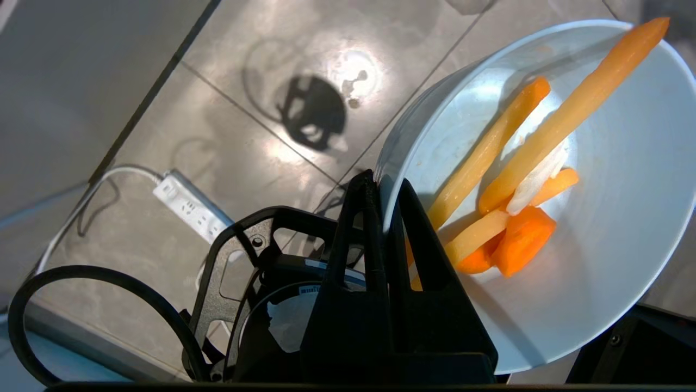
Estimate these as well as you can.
Seen from the camera, the white power strip seen at x=190, y=207 lies at a depth of 679 millimeters.
Looking through the camera, the spot at pixel x=182, y=210 is about 678 millimeters away.
Along the camera's viewing axis, the spot at pixel x=235, y=19 is 608 millimeters out.
From the viewpoint of this photo, the spot at pixel x=98, y=198 is 682 millimeters away.
